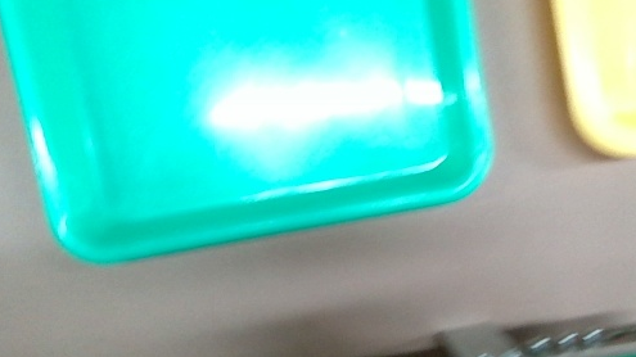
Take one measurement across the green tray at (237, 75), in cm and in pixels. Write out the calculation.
Physical span ~ 25.2 cm
Edges: (18, 89), (470, 21)
Span in pixels = sqrt((470 - 18)**2 + (89 - 21)**2) = 457 px
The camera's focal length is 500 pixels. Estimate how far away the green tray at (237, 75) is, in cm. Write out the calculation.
Depth = focal length * physical span / span in pixels = 500 * 25.2 / 457 = 27.6 cm
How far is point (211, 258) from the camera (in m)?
0.307
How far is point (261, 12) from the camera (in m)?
0.291
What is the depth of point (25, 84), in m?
0.268
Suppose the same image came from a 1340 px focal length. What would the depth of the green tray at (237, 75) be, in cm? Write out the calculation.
Depth = focal length * physical span / span in pixels = 1340 * 25.2 / 457 = 73.9 cm
